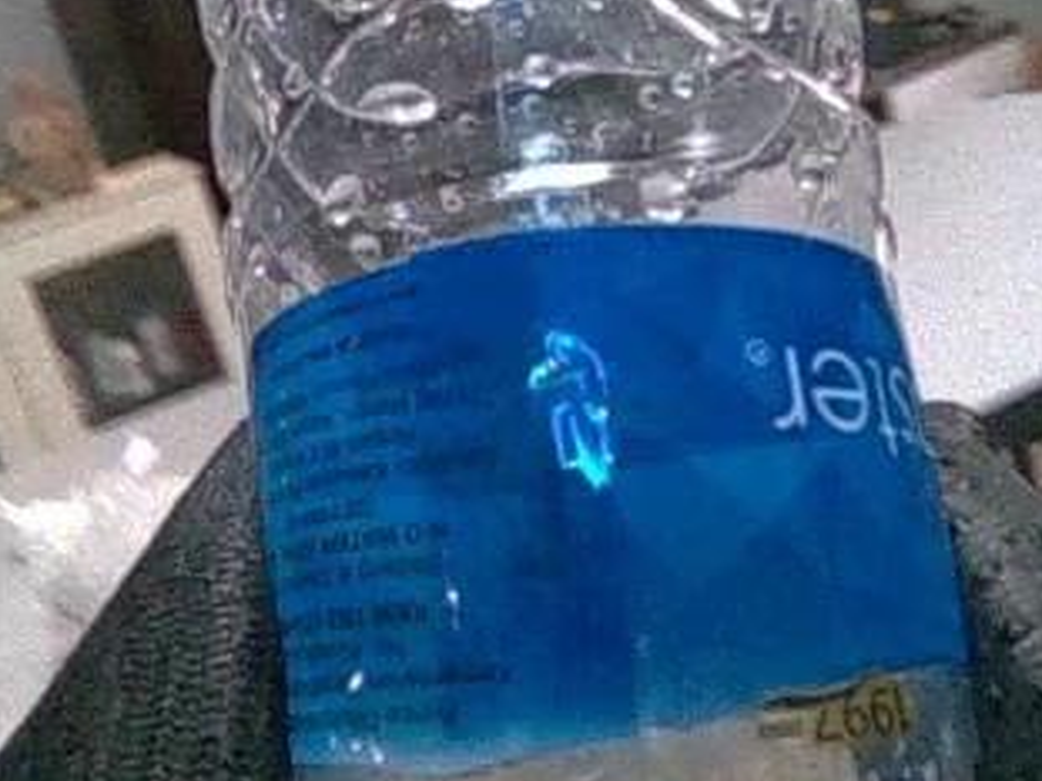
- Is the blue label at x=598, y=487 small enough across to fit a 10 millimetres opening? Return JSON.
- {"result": false}
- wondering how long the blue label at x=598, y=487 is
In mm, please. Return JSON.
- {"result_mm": 36}
